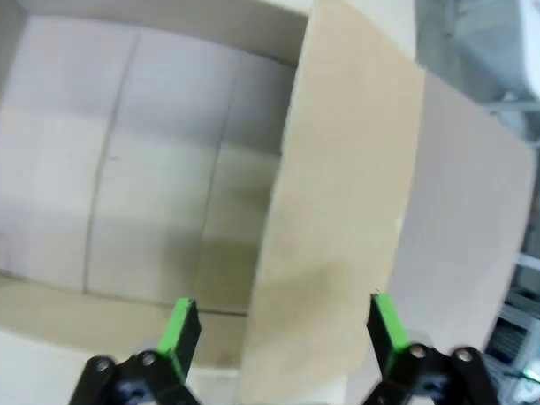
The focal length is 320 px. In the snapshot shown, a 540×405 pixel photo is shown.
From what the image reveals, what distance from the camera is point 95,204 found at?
0.25 metres

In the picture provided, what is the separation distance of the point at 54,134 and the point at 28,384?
203 millimetres

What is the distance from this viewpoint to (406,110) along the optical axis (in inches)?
7.98

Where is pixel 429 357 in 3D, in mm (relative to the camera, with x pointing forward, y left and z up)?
(88, -53, -51)

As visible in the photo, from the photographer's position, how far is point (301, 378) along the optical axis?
18.2cm

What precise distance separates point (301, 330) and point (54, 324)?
0.18 m

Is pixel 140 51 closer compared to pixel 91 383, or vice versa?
pixel 91 383

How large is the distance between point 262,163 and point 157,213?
4.04 inches

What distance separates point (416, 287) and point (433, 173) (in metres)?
0.15

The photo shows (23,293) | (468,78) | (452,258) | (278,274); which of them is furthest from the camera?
(468,78)

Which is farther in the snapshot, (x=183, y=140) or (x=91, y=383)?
(x=183, y=140)

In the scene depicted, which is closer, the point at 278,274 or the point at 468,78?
the point at 278,274

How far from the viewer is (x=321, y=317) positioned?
0.18 m

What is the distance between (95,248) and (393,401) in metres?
0.26

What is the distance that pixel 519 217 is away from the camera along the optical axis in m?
0.44

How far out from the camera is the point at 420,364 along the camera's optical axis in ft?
0.28

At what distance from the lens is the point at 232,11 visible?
199 mm

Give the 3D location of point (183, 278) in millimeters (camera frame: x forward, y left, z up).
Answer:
(277, 78, -68)

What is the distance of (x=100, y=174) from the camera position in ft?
0.81

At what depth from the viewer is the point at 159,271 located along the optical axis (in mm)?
270

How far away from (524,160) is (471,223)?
189mm

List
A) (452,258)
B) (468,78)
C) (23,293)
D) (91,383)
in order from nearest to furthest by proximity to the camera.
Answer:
(91,383), (23,293), (452,258), (468,78)

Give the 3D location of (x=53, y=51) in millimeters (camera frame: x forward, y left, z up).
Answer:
(219, 195, 138)
